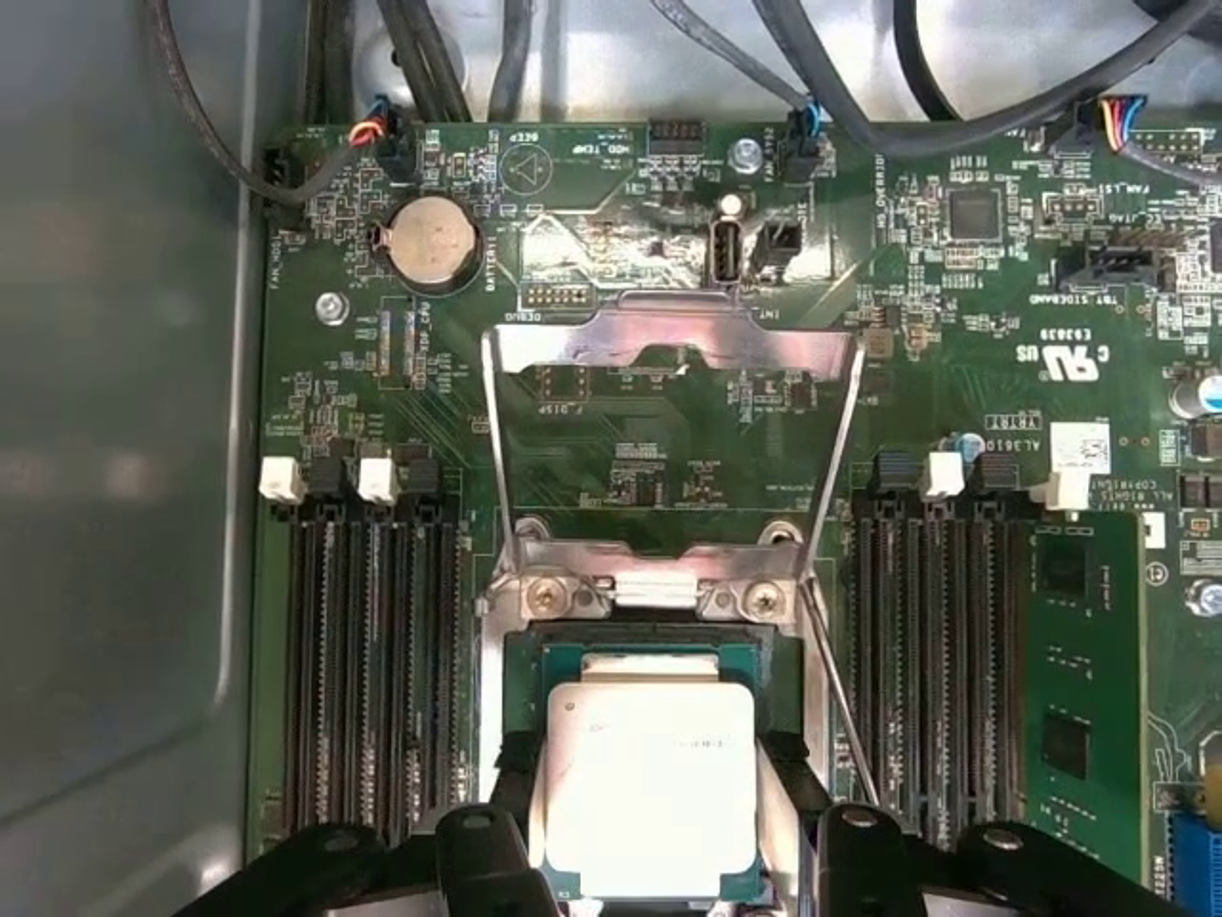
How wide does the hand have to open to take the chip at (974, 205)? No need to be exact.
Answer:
11 millimeters
